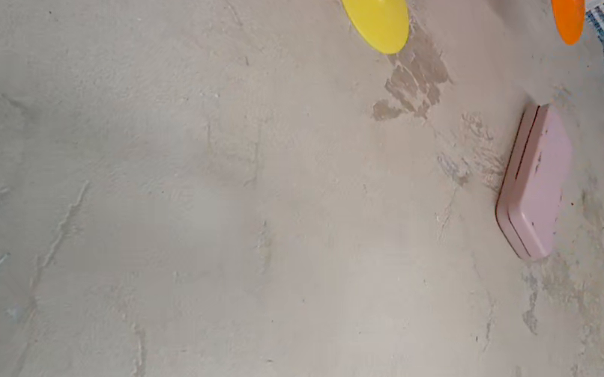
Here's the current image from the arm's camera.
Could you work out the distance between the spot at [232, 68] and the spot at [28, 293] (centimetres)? 14.2 cm
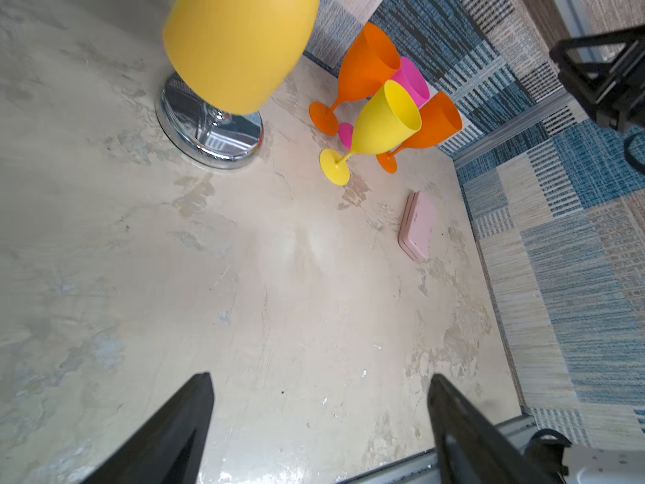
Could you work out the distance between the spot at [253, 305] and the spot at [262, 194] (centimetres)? 15.4 cm
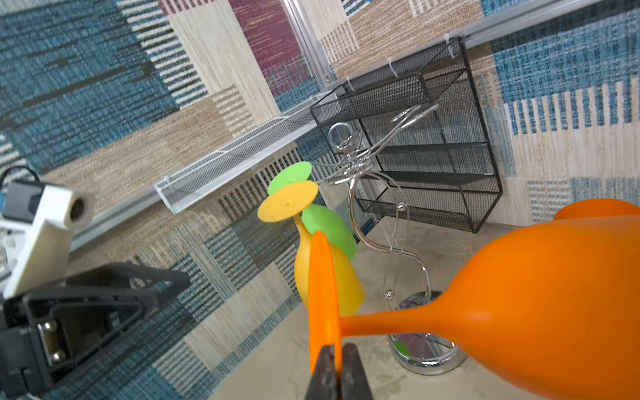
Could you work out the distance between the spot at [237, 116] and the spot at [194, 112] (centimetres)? 9.3 cm
